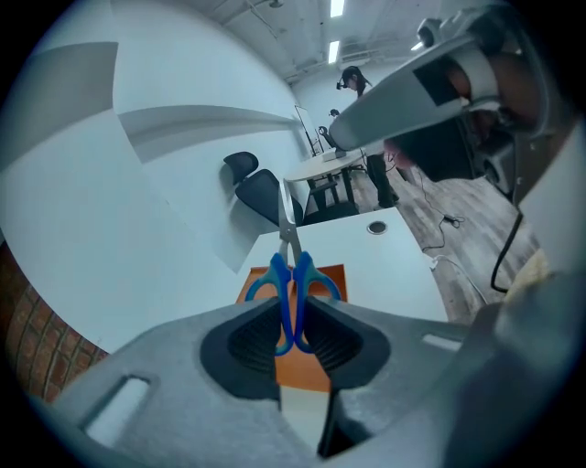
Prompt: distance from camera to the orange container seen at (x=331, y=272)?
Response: Close to 12.3 in.

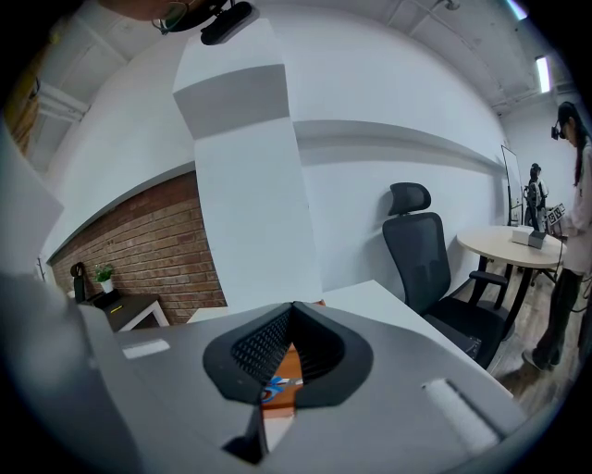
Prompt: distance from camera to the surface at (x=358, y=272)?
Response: Close to 30.2 in.

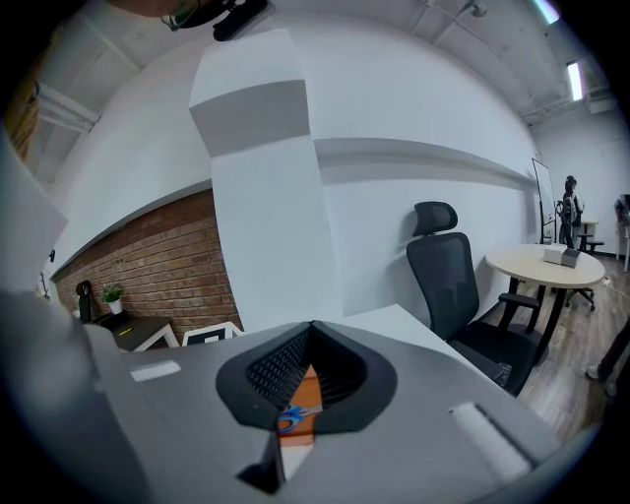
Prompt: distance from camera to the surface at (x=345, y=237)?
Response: Close to 28.4 in.

